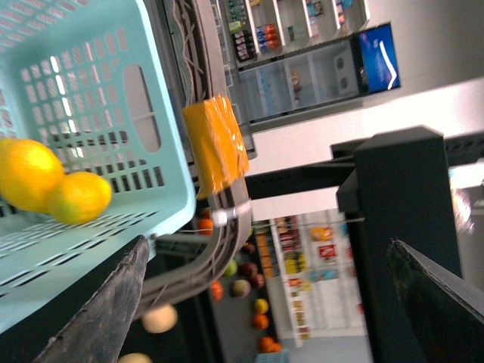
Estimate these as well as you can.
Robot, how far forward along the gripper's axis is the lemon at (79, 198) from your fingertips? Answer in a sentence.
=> The axial distance from the jaws to the lemon at (79, 198) is 7.5 inches.
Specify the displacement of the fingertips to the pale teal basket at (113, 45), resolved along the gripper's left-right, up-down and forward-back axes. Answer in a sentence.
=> In the tool frame, the pale teal basket at (113, 45) is offset from the fingertips by 6.3 inches to the left, 1.4 inches up and 12.2 inches forward.
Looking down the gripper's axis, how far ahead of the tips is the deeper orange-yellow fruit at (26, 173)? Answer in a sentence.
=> The forward distance from the fingertips along the approach axis to the deeper orange-yellow fruit at (26, 173) is 7.7 inches.
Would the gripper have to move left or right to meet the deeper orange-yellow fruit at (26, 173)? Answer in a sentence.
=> In this image, the deeper orange-yellow fruit at (26, 173) sits on the gripper's left.
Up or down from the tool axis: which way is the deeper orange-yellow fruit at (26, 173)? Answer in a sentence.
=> In the tool frame, the vertical direction toward the deeper orange-yellow fruit at (26, 173) is down.
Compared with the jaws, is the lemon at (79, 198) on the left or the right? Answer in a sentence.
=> In the photo, the lemon at (79, 198) is found to the left of the gripper.
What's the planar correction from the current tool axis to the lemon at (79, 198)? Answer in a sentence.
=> To line the gripper up with the lemon at (79, 198) in its own frame, it should move 7.1 inches to the left and 4.0 inches down.
